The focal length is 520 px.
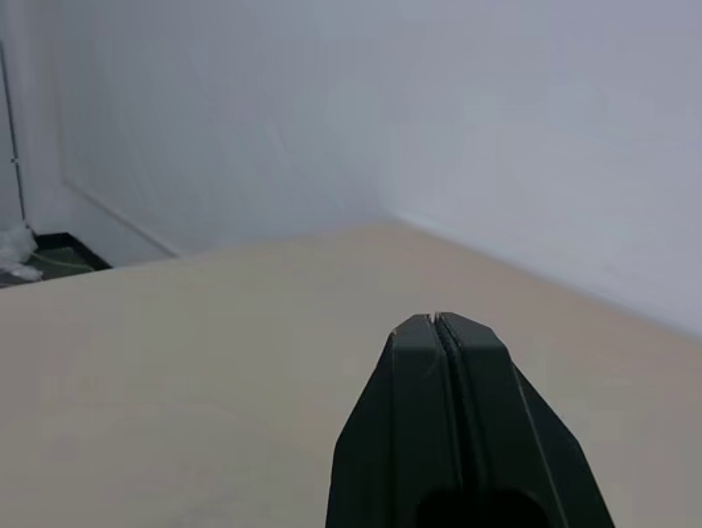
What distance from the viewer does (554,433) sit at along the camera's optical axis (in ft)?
0.217

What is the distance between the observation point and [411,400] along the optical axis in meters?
0.068

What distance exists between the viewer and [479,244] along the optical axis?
2.543ft

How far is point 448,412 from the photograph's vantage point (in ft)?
0.220

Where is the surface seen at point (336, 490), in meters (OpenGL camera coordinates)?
(-0.002, -0.027, -0.062)

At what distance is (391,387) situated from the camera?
7.1cm

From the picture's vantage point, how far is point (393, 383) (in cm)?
7.1

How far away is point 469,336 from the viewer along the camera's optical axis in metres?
0.080

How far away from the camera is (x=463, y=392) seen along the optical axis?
0.226ft

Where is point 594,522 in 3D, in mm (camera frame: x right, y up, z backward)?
(28, -29, -58)

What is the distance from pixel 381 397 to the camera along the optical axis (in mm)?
71

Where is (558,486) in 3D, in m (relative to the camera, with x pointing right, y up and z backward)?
(0.025, -0.026, -0.060)
